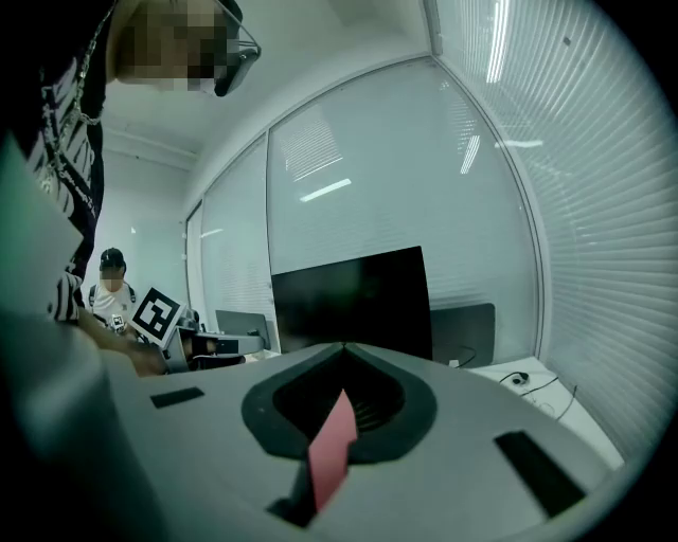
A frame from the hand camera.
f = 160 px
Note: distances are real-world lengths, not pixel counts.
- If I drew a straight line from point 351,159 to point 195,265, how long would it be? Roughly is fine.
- approx. 215 centimeters
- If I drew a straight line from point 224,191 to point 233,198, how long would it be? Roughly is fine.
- approx. 27 centimeters
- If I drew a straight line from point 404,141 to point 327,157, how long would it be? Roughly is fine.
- approx. 38 centimeters
